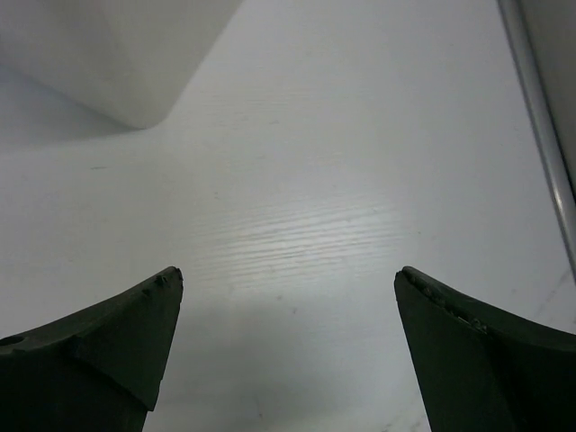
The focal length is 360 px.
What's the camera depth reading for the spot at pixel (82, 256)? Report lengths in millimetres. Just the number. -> 264
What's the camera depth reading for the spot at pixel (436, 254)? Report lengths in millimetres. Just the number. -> 296
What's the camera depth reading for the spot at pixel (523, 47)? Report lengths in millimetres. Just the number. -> 354
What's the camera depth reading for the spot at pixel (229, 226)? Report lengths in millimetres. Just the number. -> 281
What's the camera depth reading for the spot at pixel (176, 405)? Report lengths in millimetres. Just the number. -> 253
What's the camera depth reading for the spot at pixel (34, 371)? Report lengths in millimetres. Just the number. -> 64
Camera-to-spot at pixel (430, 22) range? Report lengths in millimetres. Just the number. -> 339
